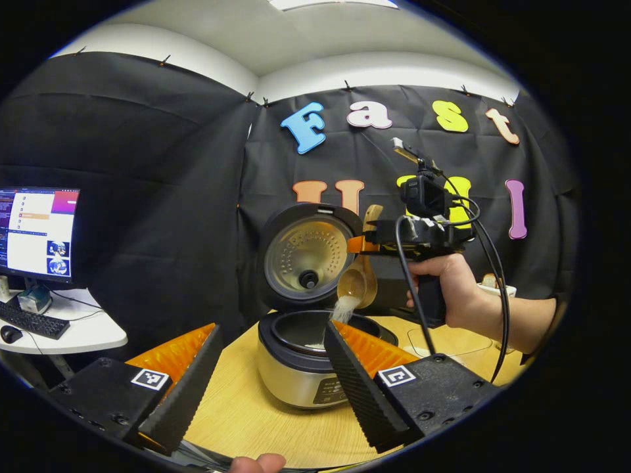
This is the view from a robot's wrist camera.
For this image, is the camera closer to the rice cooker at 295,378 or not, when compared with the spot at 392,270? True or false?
True

